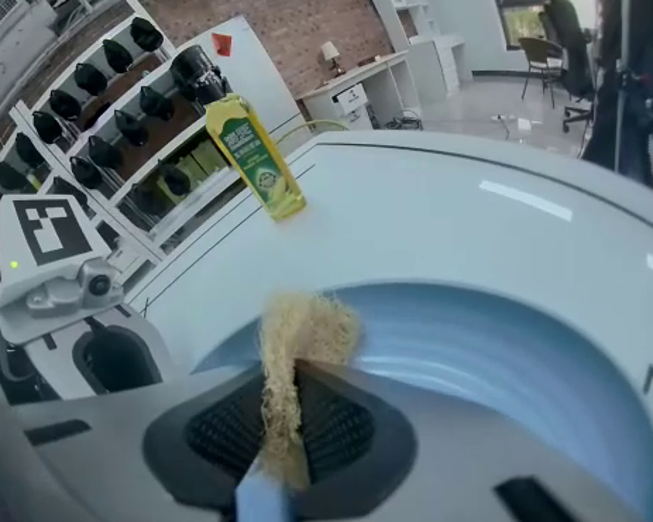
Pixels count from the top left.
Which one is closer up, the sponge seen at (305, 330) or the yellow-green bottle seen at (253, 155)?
The sponge
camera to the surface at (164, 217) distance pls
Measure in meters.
1.347 m
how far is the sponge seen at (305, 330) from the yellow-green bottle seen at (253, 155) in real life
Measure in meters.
0.181 m
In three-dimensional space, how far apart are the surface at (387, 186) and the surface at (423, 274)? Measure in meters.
0.115 m
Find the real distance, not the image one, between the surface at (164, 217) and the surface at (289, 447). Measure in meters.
1.820 m
